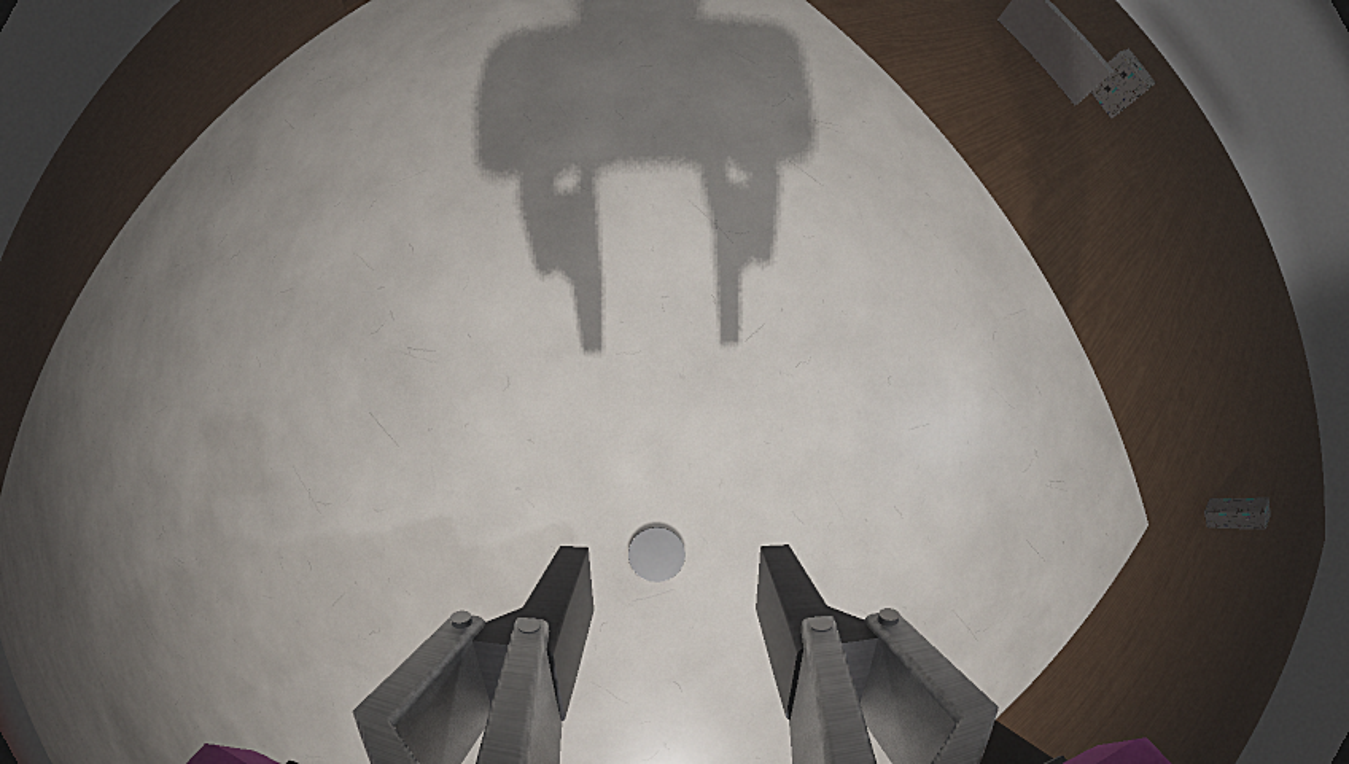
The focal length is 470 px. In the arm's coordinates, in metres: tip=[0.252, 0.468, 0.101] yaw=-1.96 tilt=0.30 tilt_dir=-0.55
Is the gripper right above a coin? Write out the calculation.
Coin: at (656, 554)
Going straight down, the gripper lands at: (666, 537)
Offset right in the image ≈ -0.005 m
Offset up in the image ≈ -0.007 m
Image right, in the arm's axes = (cos(yaw), sin(yaw)) = (cos(-1.96), sin(-1.96)) = (-0.379, -0.925)
Image up, in the arm's axes = (-sin(yaw), cos(yaw)) = (0.925, -0.379)
Move = offset right · image right + offset up · image up = -0.005 · (-0.379, -0.925) + (-0.007) · (0.925, -0.379) = (-0.005, 0.007) m
Goal = tip + move = (0.252, 0.468) + (-0.005, 0.007) = (0.247, 0.475) m
Length of the move = √((-0.005)² + 0.007²) = 0.009 m
Lined up (within 0.02 m)? 0.009 < 0.02, so yes
